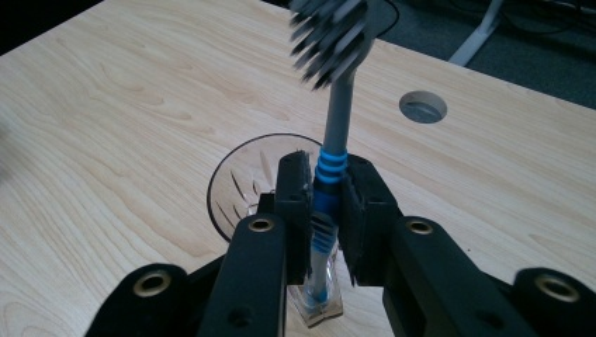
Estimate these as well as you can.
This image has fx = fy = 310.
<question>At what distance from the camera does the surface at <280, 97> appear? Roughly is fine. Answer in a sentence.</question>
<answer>From the viewpoint of this photo, the surface at <280, 97> is 0.35 meters away.</answer>
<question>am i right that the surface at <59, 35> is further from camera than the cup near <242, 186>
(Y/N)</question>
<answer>Y</answer>
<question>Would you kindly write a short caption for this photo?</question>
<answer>A black robotic gripper holds a grey and blue toothbrush over a clear glass on a light wood-grain desk.</answer>
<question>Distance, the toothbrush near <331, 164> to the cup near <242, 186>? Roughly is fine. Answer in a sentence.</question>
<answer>The actual distance between the toothbrush near <331, 164> and the cup near <242, 186> is close to 0.13 meters.</answer>
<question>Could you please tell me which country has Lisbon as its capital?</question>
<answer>Portugal</answer>
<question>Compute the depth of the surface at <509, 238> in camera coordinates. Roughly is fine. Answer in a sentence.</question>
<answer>In this image, the depth of the surface at <509, 238> is roughly 0.24 meters.</answer>
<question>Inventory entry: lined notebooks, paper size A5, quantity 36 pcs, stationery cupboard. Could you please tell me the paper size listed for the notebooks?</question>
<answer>The listed paper size is A5.</answer>
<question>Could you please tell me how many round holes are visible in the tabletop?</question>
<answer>There is one round hole visible in the tabletop.</answer>
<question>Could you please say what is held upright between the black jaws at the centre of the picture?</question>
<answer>A grey and blue toothbrush</answer>
